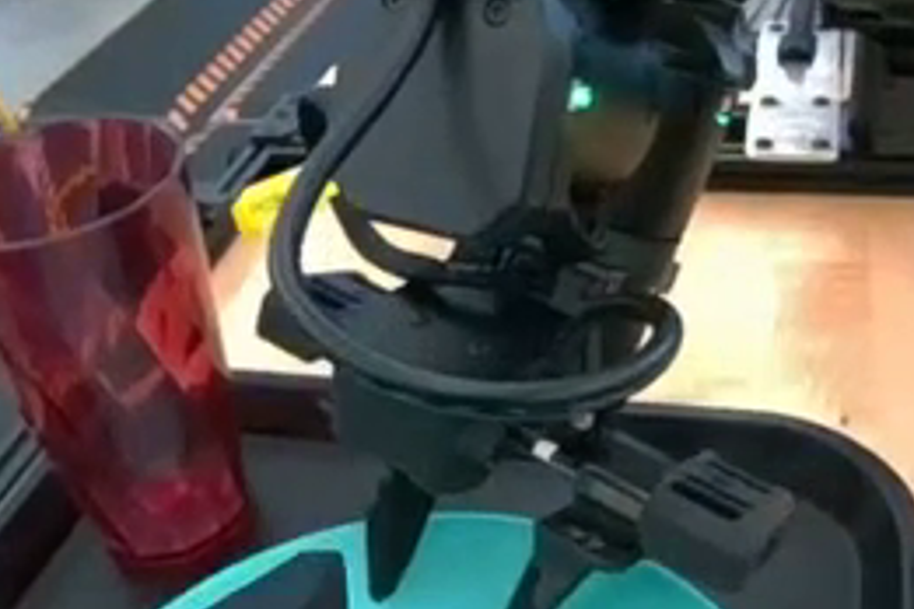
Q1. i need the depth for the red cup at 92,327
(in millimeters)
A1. 366 millimeters

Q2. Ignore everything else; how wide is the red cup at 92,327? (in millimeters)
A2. 73 millimeters

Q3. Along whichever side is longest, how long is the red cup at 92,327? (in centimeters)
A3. 17.1 centimeters

